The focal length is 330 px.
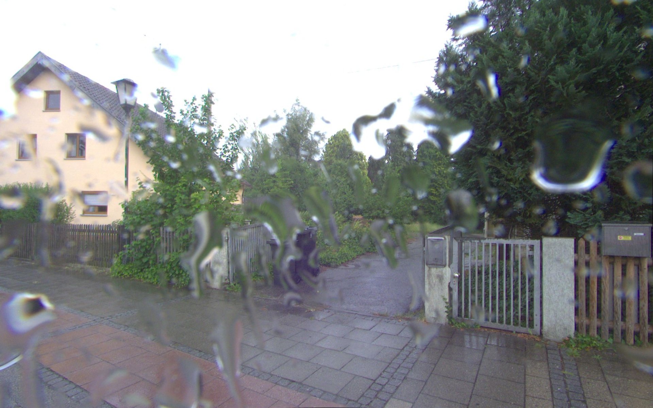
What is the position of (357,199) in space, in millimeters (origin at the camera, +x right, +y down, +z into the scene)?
(1877, -623, 20690)

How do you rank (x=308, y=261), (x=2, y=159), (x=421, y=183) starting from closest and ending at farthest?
(x=308, y=261)
(x=2, y=159)
(x=421, y=183)

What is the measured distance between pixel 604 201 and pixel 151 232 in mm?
7651

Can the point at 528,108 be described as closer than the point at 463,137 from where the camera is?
Yes

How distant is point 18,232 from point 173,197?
6.64 m

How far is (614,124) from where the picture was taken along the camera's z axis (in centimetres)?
333

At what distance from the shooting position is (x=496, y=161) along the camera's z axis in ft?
13.3

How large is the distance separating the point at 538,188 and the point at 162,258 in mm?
6557

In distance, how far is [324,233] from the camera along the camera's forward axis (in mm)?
10263

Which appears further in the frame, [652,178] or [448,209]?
[448,209]

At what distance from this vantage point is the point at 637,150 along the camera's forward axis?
3224mm

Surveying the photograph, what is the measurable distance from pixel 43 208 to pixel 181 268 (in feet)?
20.9

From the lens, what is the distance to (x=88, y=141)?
51.9 feet

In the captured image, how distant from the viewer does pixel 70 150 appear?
1609 cm

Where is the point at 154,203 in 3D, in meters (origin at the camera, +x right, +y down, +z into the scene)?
(-3.76, -0.15, 7.26)

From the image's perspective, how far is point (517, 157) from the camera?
3938 millimetres

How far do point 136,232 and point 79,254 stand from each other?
2.46 meters

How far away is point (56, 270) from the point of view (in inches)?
315

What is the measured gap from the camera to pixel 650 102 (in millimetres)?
3138

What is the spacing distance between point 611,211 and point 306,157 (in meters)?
41.4

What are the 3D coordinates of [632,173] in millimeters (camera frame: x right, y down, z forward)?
(3129, -362, 3425)

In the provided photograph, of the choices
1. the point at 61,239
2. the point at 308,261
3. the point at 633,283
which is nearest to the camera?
the point at 633,283

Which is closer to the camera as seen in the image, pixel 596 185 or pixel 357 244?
pixel 596 185
